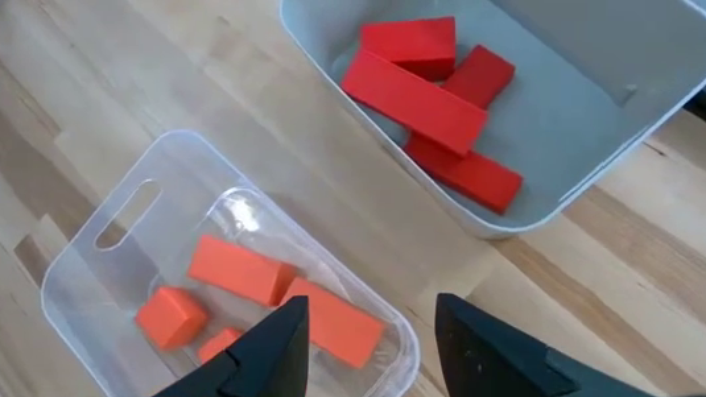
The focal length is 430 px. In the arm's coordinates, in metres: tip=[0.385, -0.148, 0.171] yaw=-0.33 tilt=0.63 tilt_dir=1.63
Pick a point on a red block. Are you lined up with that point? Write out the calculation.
Red block: pixel (415, 44)
Where the gripper would land if lowered vertically: (425, 324)
Offset right in the picture: about 0.004 m
Offset up in the picture: about 0.181 m
Picture right, in the arm's axes = (cos(yaw), sin(yaw)) = (cos(-0.33), sin(-0.33)) = (0.946, -0.324)
Picture up, in the arm's axes = (-sin(yaw), cos(yaw)) = (0.324, 0.946)
Move = offset right * picture right + offset up * picture up = 0.004 * (0.946, -0.324) + 0.181 * (0.324, 0.946) = (0.062, 0.170) m
Target = tip + move = (0.385, -0.148) + (0.062, 0.170) = (0.447, 0.022) m
Length of the move = sqrt(0.062^2 + 0.170^2) = 0.181 m
Lined up (within 0.02 m)? 0.181 >= 0.02, so no
